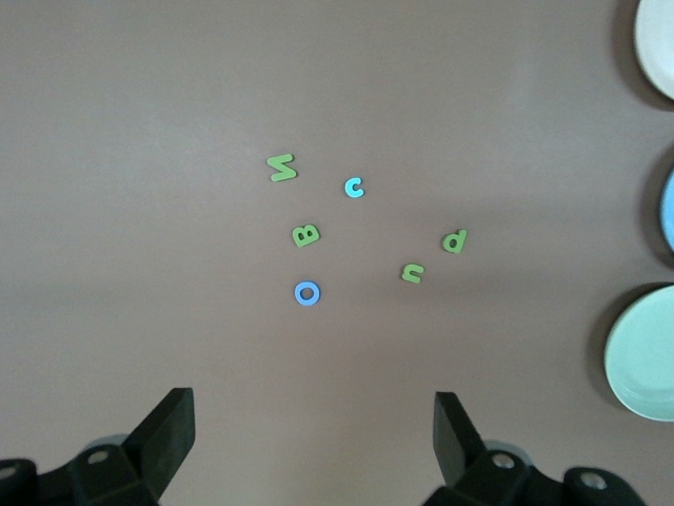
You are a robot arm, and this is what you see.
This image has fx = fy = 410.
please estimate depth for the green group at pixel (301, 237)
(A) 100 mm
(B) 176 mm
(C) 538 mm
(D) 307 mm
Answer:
C
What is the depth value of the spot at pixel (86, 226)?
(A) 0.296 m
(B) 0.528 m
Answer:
B
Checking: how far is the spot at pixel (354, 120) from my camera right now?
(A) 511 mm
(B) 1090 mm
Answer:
A
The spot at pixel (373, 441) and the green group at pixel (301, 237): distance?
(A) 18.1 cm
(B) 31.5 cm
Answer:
B
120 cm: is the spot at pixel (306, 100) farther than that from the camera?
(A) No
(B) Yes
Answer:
A
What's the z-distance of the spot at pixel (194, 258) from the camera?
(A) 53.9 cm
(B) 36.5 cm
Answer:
A
